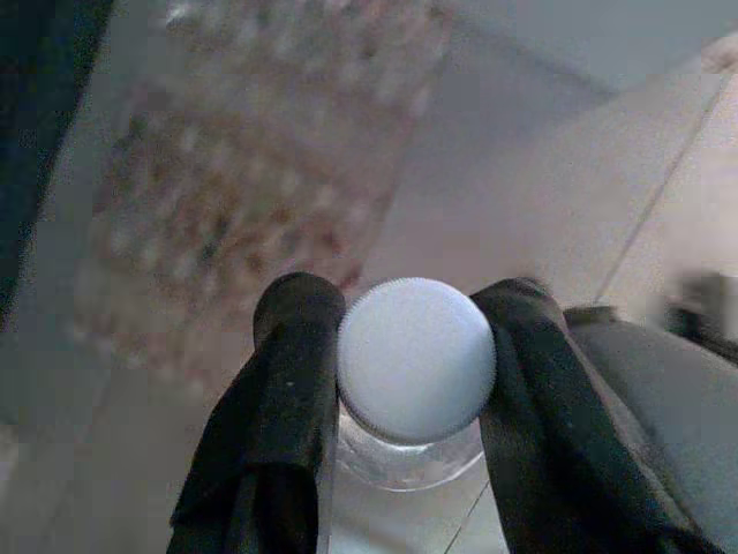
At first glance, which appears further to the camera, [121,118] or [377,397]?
[121,118]

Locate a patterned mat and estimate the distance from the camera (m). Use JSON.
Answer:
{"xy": [255, 173], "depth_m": 0.655}

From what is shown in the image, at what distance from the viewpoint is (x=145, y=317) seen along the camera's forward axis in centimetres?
70.1

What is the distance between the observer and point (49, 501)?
0.816 m

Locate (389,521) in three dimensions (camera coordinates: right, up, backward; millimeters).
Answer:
(25, -369, -705)

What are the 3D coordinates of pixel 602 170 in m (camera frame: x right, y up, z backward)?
(0.299, 0.136, -0.609)

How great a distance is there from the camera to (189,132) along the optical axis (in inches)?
25.84

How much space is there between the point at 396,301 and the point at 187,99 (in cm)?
67.2

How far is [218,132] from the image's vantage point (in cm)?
65.2

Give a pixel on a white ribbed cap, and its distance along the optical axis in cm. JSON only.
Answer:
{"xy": [415, 357], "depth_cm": 7.8}

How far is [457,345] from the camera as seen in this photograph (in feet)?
0.260

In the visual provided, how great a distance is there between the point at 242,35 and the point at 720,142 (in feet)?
2.089

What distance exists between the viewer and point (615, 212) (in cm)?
61.6

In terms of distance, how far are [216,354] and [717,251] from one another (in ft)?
2.316

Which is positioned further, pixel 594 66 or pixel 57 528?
pixel 57 528

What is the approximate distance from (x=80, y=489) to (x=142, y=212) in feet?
1.655

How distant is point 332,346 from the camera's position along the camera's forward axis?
7.6cm

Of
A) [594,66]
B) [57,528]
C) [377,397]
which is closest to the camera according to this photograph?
[377,397]

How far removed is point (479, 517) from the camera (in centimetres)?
69.6
